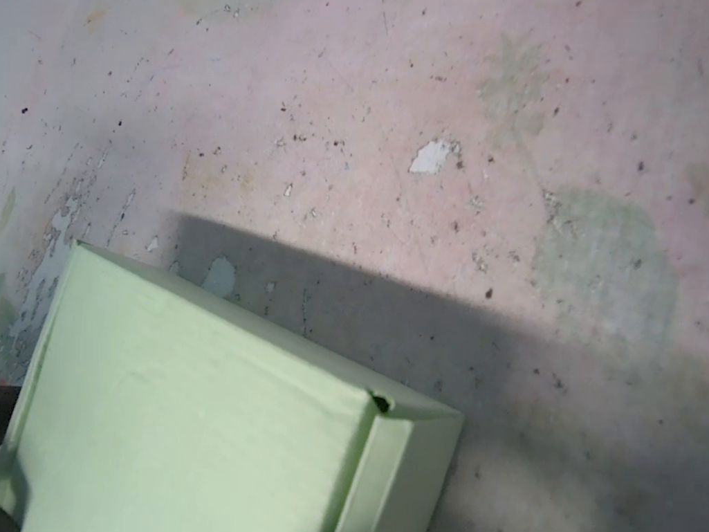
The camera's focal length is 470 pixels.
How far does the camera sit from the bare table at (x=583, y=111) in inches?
5.1
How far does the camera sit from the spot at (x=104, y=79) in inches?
12.3
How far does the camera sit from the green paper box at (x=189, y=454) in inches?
4.8
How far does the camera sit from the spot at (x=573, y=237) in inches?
4.7
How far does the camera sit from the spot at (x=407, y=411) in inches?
3.8
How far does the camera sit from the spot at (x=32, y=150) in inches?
14.0
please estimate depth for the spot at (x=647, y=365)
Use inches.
4.0
